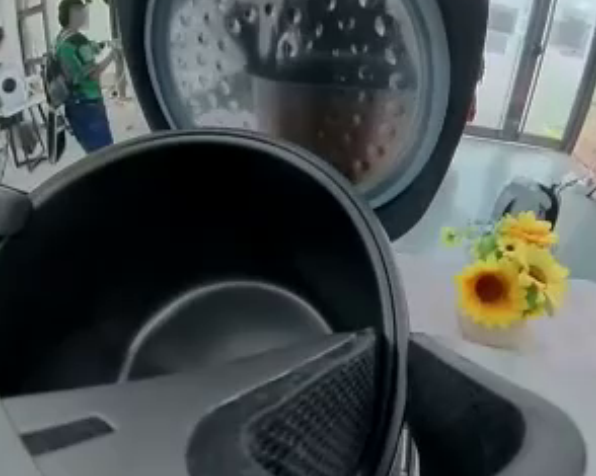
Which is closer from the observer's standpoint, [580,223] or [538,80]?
[580,223]

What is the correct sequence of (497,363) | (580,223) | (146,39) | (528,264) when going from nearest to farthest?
(146,39), (528,264), (497,363), (580,223)

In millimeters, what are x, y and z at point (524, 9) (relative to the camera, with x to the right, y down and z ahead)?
(2064, -2236, 1897)

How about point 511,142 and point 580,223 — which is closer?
point 580,223

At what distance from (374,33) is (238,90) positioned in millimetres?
117

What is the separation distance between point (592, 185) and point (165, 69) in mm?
3106

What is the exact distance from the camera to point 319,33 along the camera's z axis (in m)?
0.17

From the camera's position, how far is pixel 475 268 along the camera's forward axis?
323mm

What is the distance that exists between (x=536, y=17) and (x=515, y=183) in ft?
7.35

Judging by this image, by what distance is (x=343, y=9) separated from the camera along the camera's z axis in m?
0.15

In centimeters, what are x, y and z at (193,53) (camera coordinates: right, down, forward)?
(-8.9, -13.7, 21.9)

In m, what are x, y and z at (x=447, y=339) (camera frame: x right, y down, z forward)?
(0.203, 0.153, 0.400)

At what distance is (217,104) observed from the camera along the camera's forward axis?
0.802ft

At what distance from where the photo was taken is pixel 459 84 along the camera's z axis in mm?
139

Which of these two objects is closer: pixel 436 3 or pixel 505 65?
pixel 436 3

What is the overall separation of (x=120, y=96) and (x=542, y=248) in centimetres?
438.2

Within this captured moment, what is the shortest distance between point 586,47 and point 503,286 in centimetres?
365.1

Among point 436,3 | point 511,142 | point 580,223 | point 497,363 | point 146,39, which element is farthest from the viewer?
point 511,142

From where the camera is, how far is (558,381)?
307mm

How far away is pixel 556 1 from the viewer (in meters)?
1.70

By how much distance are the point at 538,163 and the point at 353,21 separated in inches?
129.26

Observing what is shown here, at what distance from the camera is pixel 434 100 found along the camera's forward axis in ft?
0.51

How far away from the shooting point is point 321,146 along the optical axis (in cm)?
22.3
